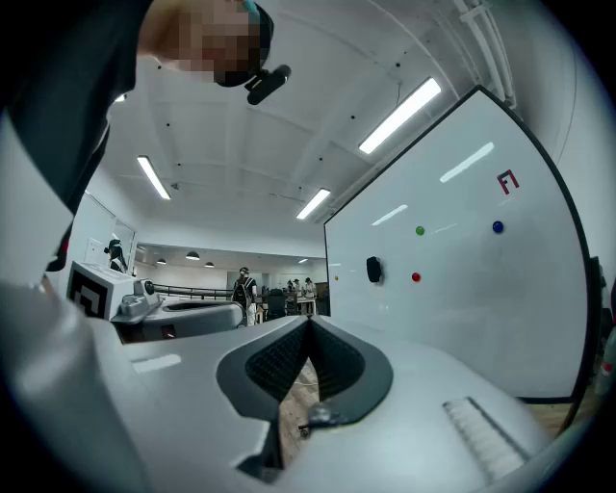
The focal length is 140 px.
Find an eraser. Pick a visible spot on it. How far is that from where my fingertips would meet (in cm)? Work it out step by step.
Where the fingertips would meet: pixel (300, 310), depth ≈ 10.7 cm
Eraser: pixel (374, 270), depth ≈ 59.9 cm
Forward = object depth − fingertip depth = 59.9 − 10.7 = 49.2 cm
Right of the fingertips ≈ 29.4 cm
Down from the fingertips ≈ 7.0 cm
Straight-line distance = √(forward² + right² + down²) = √(49.2² + 29.4² + 7.0²) = 57.7 cm
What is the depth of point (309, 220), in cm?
515.8
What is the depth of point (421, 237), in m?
0.442
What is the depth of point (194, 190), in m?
3.265
